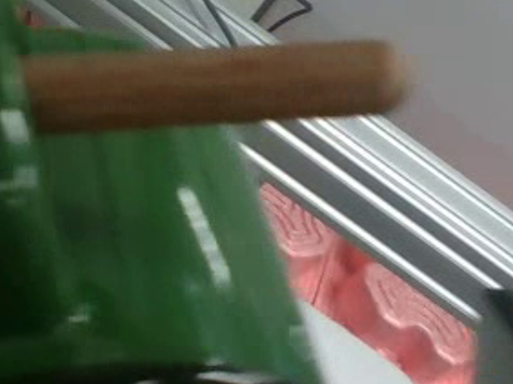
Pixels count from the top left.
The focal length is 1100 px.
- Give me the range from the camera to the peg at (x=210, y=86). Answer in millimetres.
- 126 millimetres
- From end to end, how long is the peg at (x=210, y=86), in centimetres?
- 4.4 centimetres
